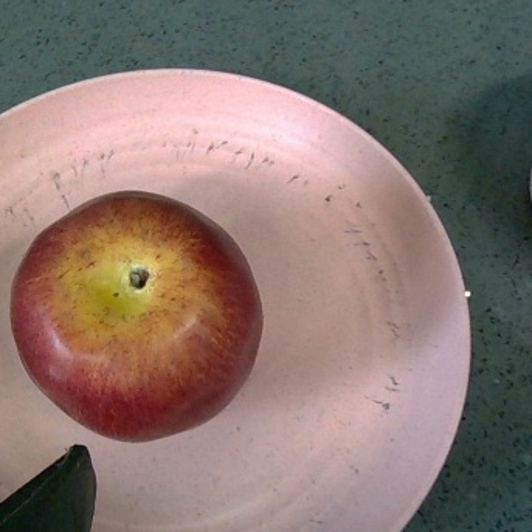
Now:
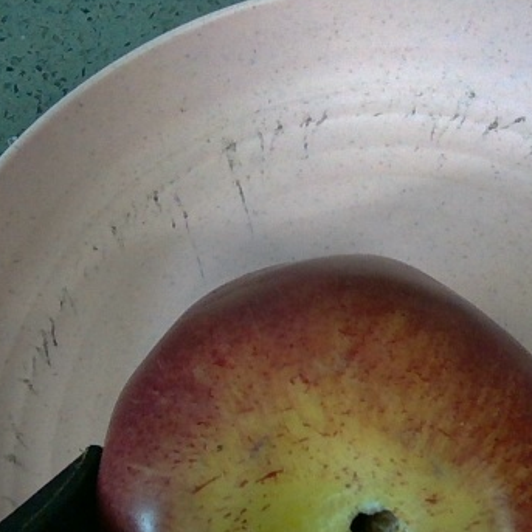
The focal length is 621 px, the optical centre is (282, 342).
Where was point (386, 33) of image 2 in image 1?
[139, 102]
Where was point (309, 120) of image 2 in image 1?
[103, 155]
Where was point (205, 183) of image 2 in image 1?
[42, 199]
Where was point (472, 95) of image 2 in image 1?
[195, 132]
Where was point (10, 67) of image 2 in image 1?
out of view
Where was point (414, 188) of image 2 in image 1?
[170, 187]
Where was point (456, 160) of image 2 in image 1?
[192, 169]
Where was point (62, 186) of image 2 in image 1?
out of view
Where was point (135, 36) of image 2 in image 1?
out of view
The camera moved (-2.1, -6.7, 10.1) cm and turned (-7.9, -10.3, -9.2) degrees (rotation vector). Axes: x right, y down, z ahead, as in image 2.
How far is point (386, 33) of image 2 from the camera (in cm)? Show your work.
Match in image 1: (139, 102)
Lens distortion: small
Corrected for the turn = (139, 102) rotated by (7.9, 10.3, 9.2) degrees = (296, -9)
Shift in x = 296 - 386 = -90 px
Pixels from centre = 296 - 282 = 14 px
Depth = (focal length * move right - pixels from centre * move ahead) / shift = (621 * (-2.1) - 14 * 10.1) / (-90) = (-1304.1 - 141.4) / (-90) = -1445.5 / (-90) = 16.1 cm
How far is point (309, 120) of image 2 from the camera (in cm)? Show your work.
Match in image 1: (103, 155)
Lens distortion: small
Corrected for the turn = (103, 155) rotated by (7.9, 10.3, 9.2) degrees = (252, 46)
Shift in y = 46 - 120 = -74 px
Pixels from centre = 46 - 342 = -296 px
Depth = (focal length * move down - pixels from centre * move ahead) / shift = (621 * (-6.7) - (-296) * 10.1) / (-74) = (-4160.7 - (-2989.6)) / (-74) = -1171.1 / (-74) = 15.8 cm
